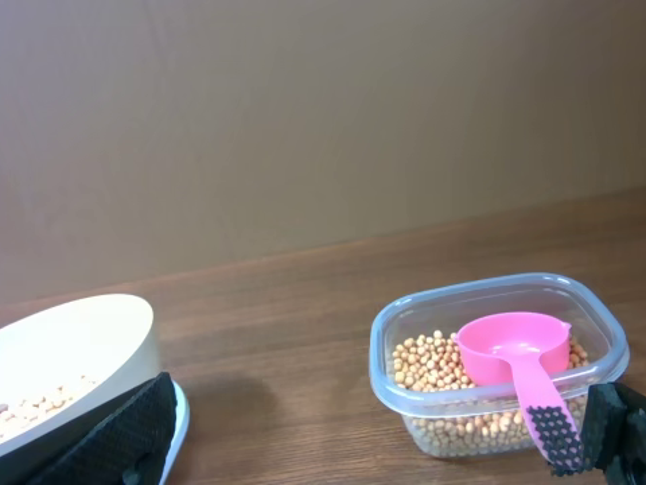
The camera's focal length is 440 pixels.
Between the pink scoop and the white bowl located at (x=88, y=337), my fingertips are closest to the pink scoop.
